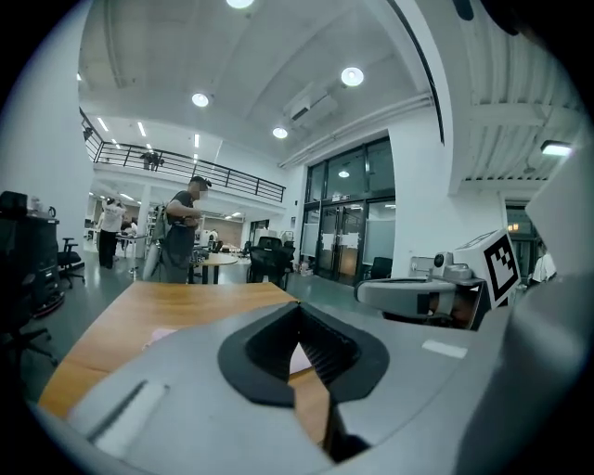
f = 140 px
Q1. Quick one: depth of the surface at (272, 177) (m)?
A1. 6.109 meters.

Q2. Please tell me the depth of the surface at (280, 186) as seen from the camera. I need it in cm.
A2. 631.1 centimeters.

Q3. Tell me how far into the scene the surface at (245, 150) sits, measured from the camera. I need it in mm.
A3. 5369 millimeters.

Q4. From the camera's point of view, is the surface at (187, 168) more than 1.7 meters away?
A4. Yes.

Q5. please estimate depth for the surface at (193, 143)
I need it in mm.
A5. 5059 millimeters.

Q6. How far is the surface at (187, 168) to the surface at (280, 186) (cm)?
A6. 389.5 centimeters.

